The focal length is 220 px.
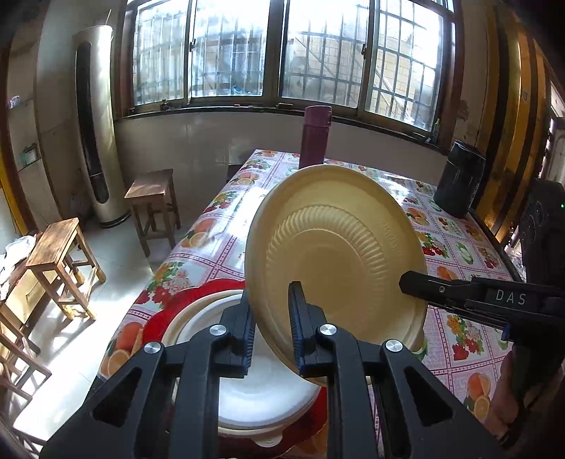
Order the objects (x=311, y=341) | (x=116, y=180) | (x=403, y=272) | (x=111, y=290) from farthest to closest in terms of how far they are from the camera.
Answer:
(x=116, y=180)
(x=111, y=290)
(x=403, y=272)
(x=311, y=341)

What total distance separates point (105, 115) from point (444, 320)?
6.662 feet

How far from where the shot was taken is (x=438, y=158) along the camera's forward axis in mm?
1154

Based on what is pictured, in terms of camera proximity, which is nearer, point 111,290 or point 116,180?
point 111,290

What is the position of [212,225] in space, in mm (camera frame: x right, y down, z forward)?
(-112, -11, 402)

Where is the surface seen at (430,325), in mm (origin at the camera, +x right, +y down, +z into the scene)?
(246, 146, 248)

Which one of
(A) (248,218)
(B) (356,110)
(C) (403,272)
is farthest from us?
(B) (356,110)

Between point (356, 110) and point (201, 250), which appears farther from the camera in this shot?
point (356, 110)

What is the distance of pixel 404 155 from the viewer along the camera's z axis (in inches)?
47.77

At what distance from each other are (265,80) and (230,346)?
1578mm

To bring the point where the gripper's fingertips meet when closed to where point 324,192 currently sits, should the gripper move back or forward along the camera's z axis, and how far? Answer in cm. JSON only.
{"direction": "forward", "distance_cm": 2.3}

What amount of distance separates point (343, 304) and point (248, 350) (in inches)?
3.99

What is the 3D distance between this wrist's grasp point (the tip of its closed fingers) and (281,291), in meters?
0.008

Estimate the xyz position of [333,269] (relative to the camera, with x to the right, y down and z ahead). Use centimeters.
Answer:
(4.7, 2.9, 15.9)

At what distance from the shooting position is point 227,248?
35.9 centimetres

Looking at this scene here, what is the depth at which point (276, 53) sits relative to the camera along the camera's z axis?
3.611ft

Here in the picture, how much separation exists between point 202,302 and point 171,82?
5.928ft

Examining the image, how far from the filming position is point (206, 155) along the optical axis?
4.919 ft

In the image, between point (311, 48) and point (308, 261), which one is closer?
point (308, 261)

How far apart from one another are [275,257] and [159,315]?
15.9 cm

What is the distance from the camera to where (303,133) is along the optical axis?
478 millimetres

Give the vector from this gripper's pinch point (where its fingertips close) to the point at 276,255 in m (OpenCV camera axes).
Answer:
(0.003, -0.020, 0.004)

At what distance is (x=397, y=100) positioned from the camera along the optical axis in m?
1.204

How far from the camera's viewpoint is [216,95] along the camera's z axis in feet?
4.463

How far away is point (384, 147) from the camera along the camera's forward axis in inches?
47.93

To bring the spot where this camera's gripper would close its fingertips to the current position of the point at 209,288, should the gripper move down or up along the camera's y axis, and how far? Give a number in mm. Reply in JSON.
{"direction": "down", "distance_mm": 36}

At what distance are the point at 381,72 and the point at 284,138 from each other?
2.997 feet
